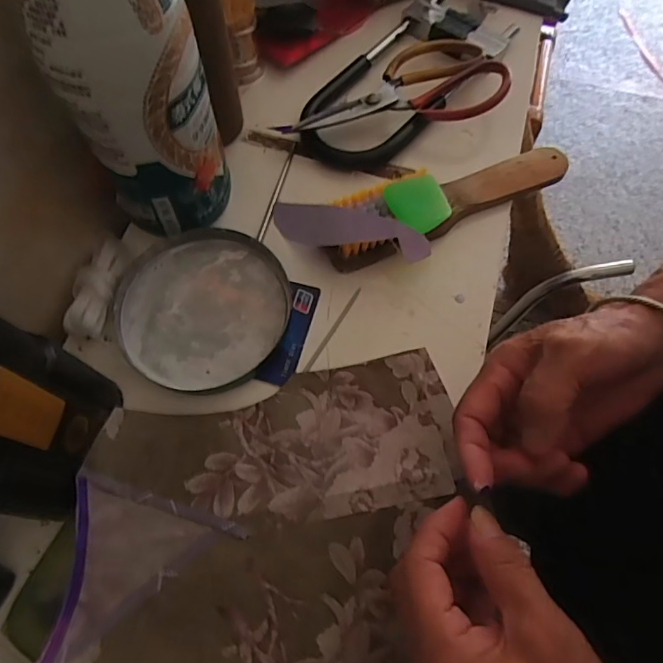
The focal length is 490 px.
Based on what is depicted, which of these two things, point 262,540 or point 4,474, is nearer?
point 4,474

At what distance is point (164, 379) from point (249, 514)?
0.385ft

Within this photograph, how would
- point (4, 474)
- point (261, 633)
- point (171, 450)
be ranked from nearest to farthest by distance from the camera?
point (4, 474), point (261, 633), point (171, 450)

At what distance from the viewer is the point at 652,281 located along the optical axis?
0.285 meters

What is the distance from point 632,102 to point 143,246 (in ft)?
6.101

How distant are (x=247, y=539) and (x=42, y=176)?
0.881 ft

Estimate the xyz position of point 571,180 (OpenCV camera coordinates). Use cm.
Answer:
(73.9, -46.5, 151.3)

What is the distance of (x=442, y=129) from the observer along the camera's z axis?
0.448m

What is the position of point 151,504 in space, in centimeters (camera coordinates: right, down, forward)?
(-10.9, 10.5, 29.9)

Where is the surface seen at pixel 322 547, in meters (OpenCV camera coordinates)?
(-0.006, 0.131, 0.298)

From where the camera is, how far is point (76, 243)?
1.214 feet

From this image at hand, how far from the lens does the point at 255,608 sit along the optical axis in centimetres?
28.0

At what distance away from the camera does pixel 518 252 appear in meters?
1.114

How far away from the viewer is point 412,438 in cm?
34.4

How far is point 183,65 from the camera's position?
0.284m

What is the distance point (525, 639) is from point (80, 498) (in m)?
0.249

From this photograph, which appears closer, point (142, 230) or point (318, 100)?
point (142, 230)

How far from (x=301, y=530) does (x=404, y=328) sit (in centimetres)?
16.4

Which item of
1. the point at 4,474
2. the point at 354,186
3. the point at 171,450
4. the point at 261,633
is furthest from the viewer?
the point at 354,186

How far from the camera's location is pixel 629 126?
1612mm

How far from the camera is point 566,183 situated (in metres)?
1.501

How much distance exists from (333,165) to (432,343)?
0.182 metres

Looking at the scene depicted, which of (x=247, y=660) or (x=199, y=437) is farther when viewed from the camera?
(x=199, y=437)
